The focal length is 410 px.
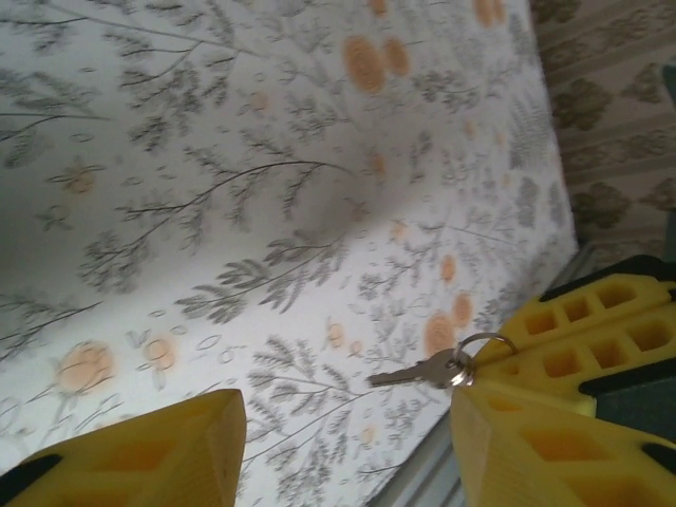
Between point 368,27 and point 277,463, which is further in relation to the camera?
point 368,27

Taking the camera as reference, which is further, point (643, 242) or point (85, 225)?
point (643, 242)

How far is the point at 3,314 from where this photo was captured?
13.6 cm

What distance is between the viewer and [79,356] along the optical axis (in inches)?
5.91

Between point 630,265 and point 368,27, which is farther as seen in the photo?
point 368,27

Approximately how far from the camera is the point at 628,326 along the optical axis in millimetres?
116

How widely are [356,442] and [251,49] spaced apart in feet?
0.746

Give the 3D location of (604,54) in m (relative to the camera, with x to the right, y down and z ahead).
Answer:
(0.328, -0.249, 0.507)

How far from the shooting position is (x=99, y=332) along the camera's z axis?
0.510ft

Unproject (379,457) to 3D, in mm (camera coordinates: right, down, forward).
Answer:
(24, 128, 256)

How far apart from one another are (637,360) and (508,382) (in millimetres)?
34

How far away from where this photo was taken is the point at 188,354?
178 mm

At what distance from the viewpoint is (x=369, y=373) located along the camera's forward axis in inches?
10.05

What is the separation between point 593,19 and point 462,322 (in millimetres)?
439

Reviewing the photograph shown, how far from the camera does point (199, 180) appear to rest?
188mm

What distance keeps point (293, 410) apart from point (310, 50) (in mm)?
204

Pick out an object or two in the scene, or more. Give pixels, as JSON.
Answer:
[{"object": "key", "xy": [417, 372]}]

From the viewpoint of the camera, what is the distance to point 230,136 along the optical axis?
201 mm
